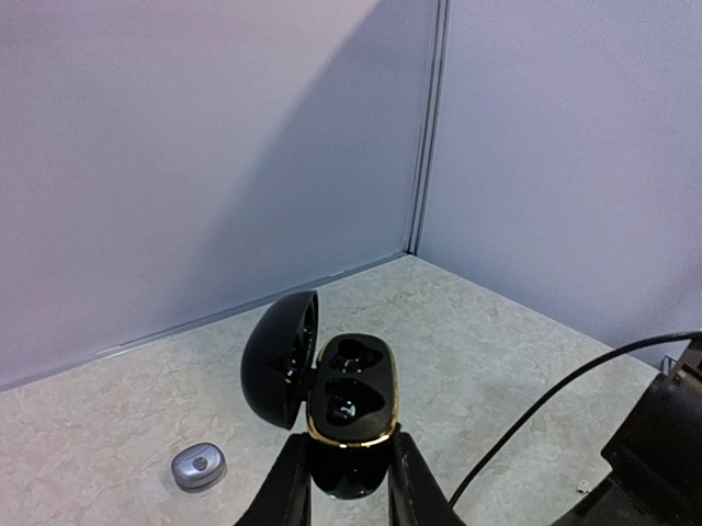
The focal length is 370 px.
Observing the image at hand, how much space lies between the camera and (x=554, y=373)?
22.20 inches

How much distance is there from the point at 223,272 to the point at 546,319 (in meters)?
0.675

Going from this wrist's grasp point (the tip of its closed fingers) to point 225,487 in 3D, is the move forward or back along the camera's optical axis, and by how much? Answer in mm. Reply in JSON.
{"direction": "forward", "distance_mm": 253}

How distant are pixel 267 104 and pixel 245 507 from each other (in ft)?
1.956

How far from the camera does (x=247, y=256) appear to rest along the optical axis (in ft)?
2.249

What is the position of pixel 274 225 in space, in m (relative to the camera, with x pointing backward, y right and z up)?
(-0.705, -0.140, 0.062)

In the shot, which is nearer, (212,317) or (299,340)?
(299,340)

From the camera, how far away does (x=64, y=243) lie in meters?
0.435

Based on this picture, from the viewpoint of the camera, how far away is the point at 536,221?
2.564 ft

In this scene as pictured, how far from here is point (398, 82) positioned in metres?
0.799

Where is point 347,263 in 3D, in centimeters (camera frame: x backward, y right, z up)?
(-89.5, -0.1, -1.4)

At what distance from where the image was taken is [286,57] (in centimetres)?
58.6

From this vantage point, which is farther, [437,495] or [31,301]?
[31,301]

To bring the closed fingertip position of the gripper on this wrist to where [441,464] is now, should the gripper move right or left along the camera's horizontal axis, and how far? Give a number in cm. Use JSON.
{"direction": "right", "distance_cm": 11.4}

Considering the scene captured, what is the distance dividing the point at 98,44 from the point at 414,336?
685 mm

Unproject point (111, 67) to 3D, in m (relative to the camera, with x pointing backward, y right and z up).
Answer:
(-0.397, -0.325, 0.262)

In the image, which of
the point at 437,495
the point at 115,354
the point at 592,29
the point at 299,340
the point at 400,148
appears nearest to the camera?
the point at 437,495

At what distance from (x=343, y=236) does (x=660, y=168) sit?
710 millimetres

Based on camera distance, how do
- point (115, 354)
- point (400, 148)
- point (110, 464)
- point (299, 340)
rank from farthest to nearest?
1. point (400, 148)
2. point (115, 354)
3. point (110, 464)
4. point (299, 340)

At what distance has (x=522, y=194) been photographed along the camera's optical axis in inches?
31.26

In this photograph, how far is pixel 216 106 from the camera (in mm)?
535

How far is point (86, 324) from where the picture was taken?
49.4 cm

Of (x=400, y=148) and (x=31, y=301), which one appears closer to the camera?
(x=31, y=301)

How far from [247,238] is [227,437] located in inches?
14.53

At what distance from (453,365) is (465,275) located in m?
0.425

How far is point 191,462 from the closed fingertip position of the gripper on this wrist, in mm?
345

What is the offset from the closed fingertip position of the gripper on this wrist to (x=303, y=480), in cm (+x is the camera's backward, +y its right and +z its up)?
(1.4, -1.1, -0.1)
